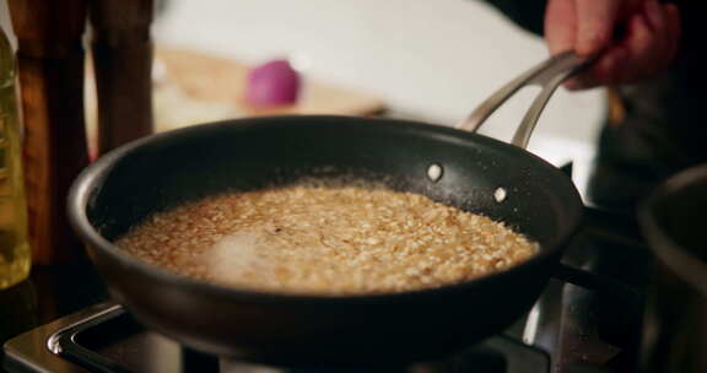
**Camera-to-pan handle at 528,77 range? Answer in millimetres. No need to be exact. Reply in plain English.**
Roughly 785 mm.

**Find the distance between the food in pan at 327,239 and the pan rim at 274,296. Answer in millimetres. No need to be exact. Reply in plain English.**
Looks like 154 mm.

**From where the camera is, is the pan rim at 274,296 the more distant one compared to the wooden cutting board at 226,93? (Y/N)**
N

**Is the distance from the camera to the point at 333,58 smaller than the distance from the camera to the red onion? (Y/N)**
N

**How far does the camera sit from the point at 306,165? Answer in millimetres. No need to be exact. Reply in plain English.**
I'd say 797 mm.

